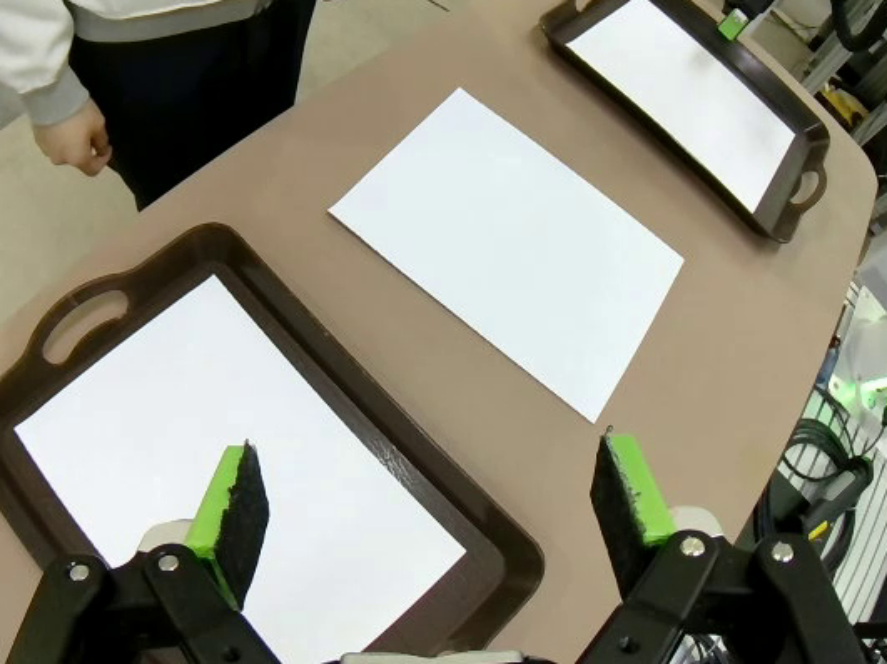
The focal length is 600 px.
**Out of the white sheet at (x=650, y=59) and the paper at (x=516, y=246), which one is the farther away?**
The white sheet.

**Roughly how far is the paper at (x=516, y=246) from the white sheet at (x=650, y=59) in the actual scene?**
0.358 m.

